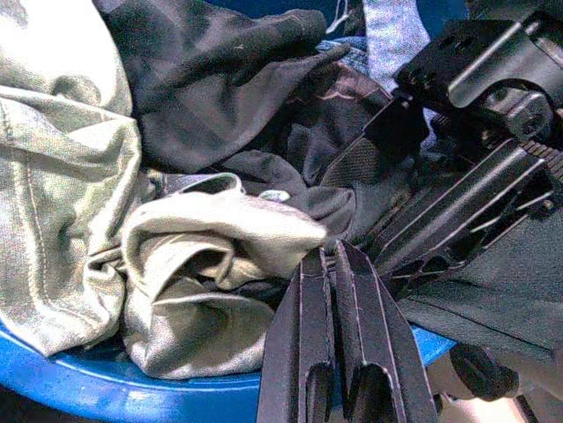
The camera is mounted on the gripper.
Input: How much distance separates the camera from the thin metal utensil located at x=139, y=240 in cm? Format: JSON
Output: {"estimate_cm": null}
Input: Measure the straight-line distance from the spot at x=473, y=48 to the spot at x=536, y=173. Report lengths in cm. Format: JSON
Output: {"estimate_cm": 4.4}
